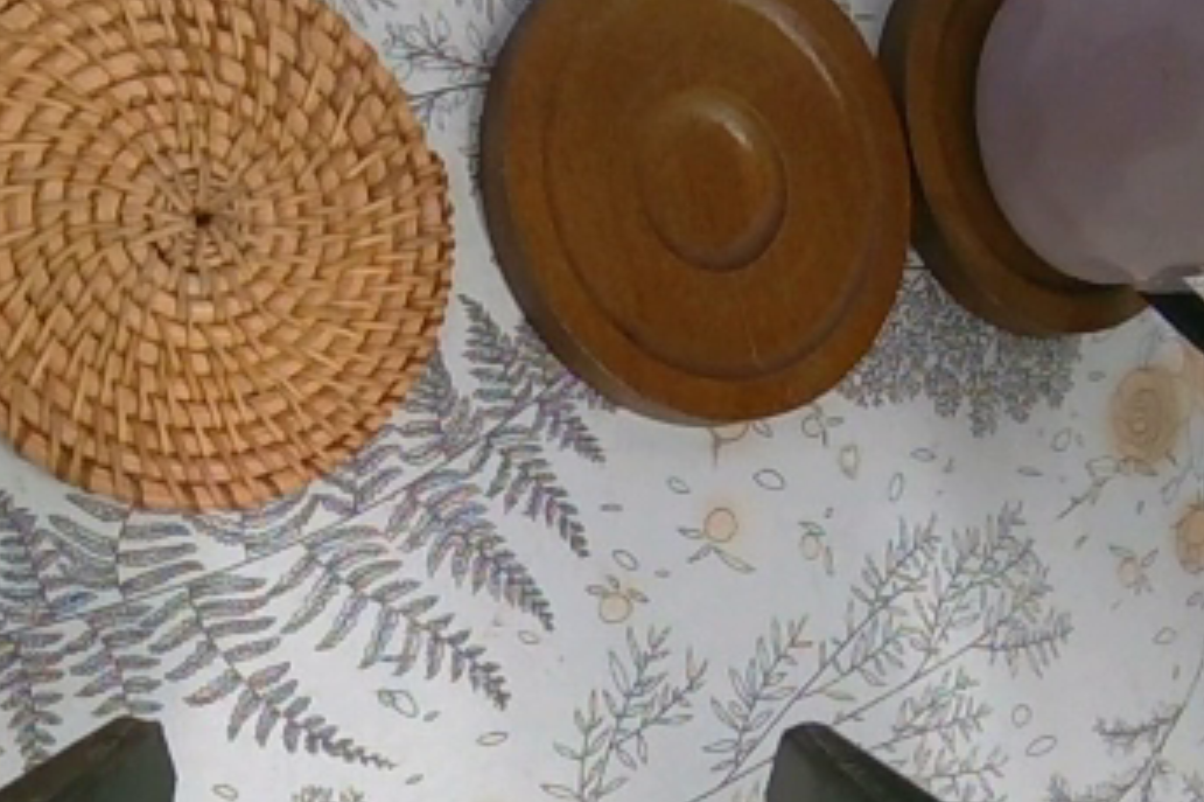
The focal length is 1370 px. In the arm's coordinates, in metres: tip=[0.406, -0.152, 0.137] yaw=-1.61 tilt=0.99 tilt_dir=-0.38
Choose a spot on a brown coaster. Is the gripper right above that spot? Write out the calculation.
Brown coaster: at (939, 110)
Going straight down, the gripper lands at: (179, 692)
Gap right in the image ≈ 0.178 m
Gap up in the image ≈ 0.137 m
Image right, in the arm's axes = (cos(yaw), sin(yaw)) = (cos(-1.61), sin(-1.61)) = (-0.039, -0.999)
Image up, in the arm's axes = (-sin(yaw), cos(yaw)) = (0.999, -0.039)
Move = gap right * image right + gap up * image up = 0.178 * (-0.039, -0.999) + 0.137 * (0.999, -0.039) = (0.130, -0.183) m
Goal = tip + move = (0.406, -0.152) + (0.130, -0.183) = (0.536, -0.335) m
Distance to move = sqrt(0.130^2 + (-0.183)^2) = 0.224 m
Lined up (within 0.02 m)? 0.224 >= 0.02, so no
